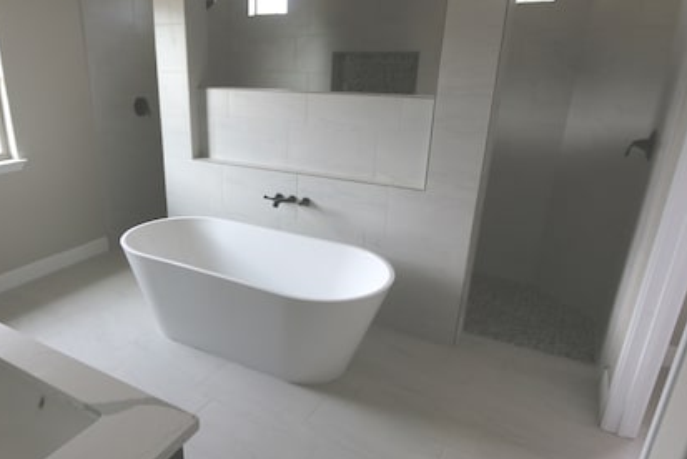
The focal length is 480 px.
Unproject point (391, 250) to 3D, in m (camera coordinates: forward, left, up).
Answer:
(2.91, -0.27, -0.13)

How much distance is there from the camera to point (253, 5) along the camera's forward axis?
13.7 ft

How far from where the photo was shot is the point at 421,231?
2.81m

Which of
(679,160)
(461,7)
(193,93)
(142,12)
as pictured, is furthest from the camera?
(142,12)

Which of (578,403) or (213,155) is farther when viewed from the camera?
(213,155)

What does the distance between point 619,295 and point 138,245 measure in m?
2.70

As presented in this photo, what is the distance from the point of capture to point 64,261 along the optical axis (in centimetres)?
352

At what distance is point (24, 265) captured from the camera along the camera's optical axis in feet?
10.6

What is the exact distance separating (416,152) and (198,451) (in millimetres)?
1881

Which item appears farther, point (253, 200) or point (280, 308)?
point (253, 200)

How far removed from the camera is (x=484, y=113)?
8.29 ft

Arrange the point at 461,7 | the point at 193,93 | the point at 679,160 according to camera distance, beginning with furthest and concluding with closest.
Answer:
the point at 193,93 > the point at 461,7 > the point at 679,160

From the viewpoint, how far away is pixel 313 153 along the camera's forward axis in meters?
3.03

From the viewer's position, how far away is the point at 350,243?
3018 mm

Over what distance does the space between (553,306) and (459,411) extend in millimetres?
1456

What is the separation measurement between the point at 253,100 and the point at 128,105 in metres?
1.45

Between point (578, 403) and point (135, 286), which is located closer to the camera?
point (578, 403)

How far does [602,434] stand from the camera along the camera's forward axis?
7.59 ft

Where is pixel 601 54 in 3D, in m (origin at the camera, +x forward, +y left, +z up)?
(3.22, -1.55, 1.07)

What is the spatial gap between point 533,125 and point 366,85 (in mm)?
1243

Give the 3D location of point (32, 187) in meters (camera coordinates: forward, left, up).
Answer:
(3.20, 2.26, 0.31)

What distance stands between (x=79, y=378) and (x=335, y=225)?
209 centimetres

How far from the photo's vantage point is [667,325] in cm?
208
